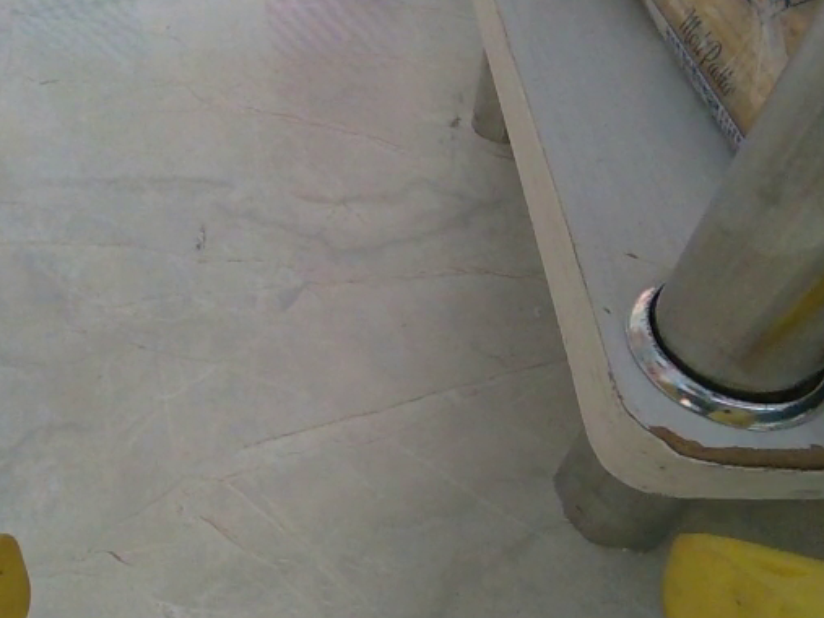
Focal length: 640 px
What is the forward (approach-axis) distance from the jaw tips to the tan-brown pack @ (738,21)? Answer: 78 mm
Q: in the gripper frame, how should the end effector translate to align with the tan-brown pack @ (738,21)? Answer: 83 mm to the right, then 73 mm up
